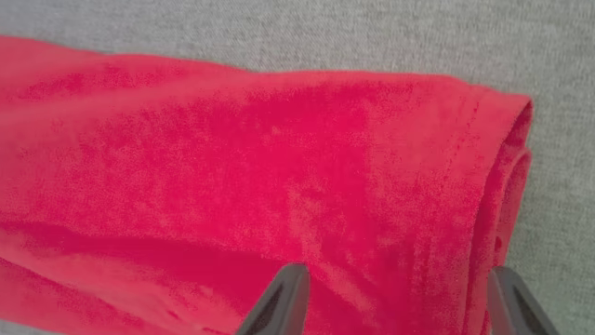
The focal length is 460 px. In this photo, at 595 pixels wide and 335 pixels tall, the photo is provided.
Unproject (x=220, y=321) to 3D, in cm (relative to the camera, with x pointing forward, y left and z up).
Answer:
(15.7, 2.5, -5.1)

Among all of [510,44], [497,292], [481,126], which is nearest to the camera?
[497,292]

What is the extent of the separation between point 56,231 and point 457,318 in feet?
0.507

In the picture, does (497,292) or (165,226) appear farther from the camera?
(165,226)

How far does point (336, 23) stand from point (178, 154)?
75 mm

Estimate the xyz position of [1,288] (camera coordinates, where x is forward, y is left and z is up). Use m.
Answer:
(0.213, 0.122, -0.051)

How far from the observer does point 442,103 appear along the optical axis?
0.426ft

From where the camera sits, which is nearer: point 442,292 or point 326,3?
point 442,292

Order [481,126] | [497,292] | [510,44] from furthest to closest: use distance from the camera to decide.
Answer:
[510,44] → [481,126] → [497,292]

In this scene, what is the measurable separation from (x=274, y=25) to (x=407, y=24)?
52 millimetres

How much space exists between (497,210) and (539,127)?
1.72 inches

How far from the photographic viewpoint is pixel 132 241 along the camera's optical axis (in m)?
0.180

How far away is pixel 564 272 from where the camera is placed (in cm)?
13.3

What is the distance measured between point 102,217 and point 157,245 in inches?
1.01

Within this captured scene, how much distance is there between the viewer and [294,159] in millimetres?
153

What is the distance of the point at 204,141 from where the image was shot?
0.552ft

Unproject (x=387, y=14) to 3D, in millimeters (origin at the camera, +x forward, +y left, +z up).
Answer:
(171, -34, 57)

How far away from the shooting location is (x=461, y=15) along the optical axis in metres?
0.160

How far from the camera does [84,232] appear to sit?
189mm

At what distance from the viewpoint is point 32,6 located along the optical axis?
0.783 feet

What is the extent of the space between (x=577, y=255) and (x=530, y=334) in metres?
0.074

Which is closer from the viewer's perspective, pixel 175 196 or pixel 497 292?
pixel 497 292

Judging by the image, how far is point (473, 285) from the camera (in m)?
0.123
